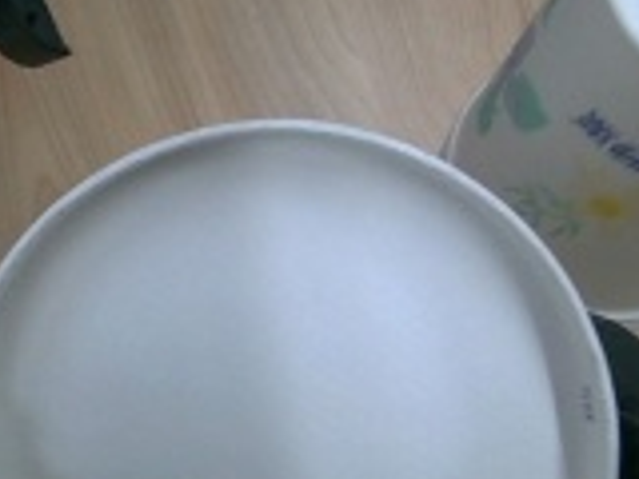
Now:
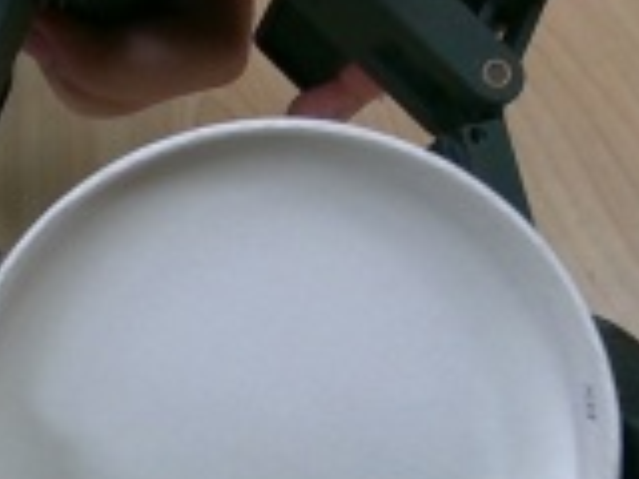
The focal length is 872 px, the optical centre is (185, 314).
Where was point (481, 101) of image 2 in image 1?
moved
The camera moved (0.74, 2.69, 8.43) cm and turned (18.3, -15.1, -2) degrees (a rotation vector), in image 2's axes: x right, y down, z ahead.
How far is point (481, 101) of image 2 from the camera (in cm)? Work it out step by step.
In image 1: it moved, so can't triangulate
Depth by eye ≈ 13.6 cm
